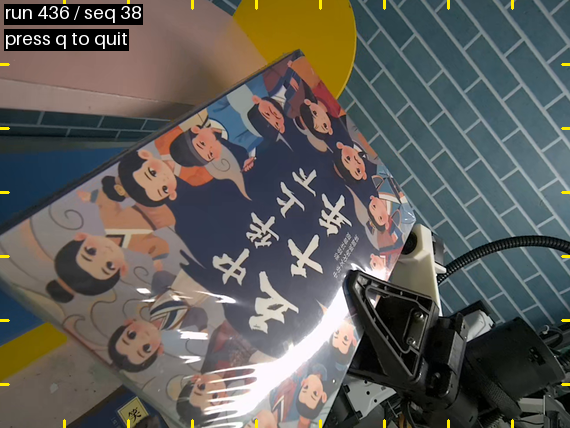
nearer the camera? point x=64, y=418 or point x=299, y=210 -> point x=299, y=210
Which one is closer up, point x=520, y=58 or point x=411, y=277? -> point x=411, y=277
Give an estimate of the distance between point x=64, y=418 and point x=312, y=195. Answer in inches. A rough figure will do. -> 17 inches
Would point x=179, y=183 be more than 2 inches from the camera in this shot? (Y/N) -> Y
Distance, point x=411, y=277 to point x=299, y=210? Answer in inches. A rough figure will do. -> 5 inches
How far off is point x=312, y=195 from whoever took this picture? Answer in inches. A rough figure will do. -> 8 inches
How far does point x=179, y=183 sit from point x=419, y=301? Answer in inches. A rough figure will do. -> 7 inches
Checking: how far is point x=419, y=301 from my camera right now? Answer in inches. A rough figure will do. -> 9 inches
